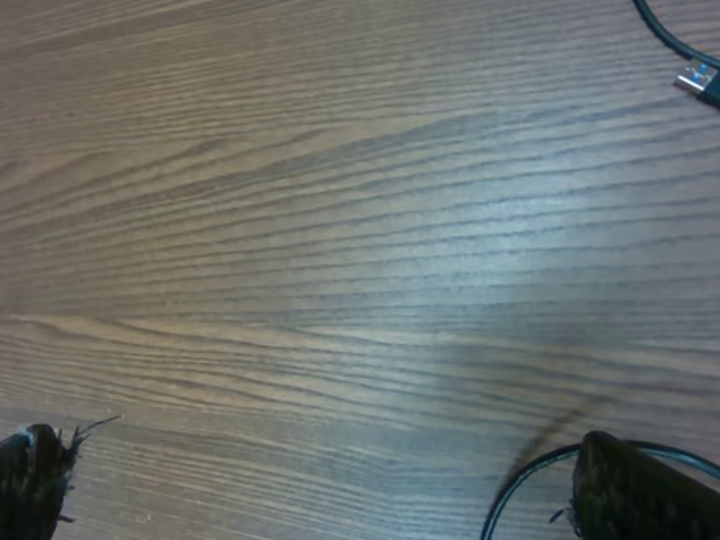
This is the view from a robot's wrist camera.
Okay, the spot at pixel column 121, row 486 versus the spot at pixel column 458, row 296: which one's closer to the camera?
Pretty sure it's the spot at pixel column 458, row 296.

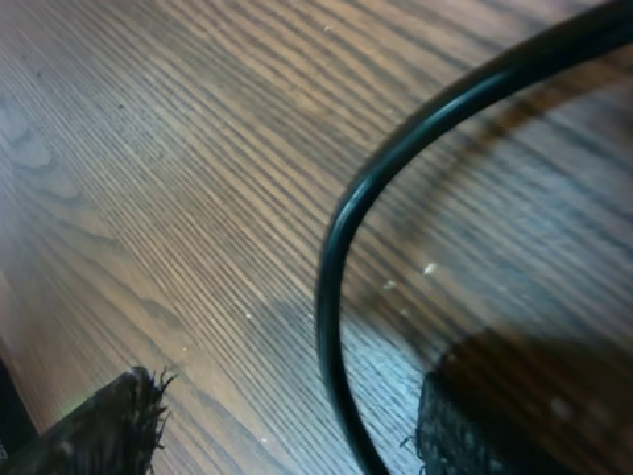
Okay, the spot at pixel column 392, row 261 versus the spot at pixel column 115, row 246: which one's closer to the camera?
Pretty sure it's the spot at pixel column 392, row 261.

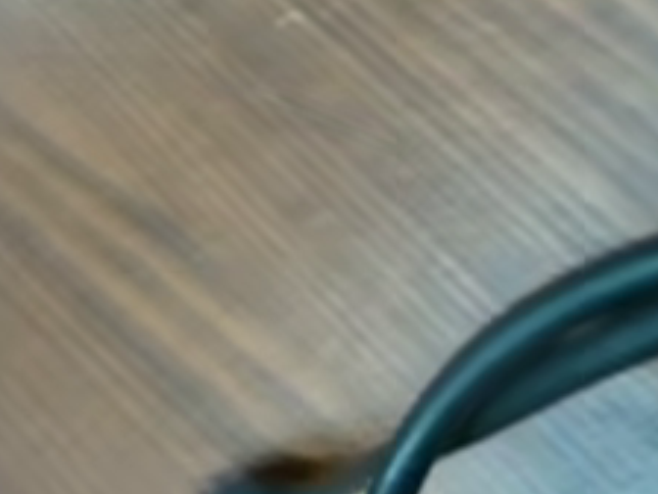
Okay, the spot at pixel column 427, row 236 versus the spot at pixel column 54, row 207: which one's closer to the camera?
Pretty sure it's the spot at pixel column 427, row 236.

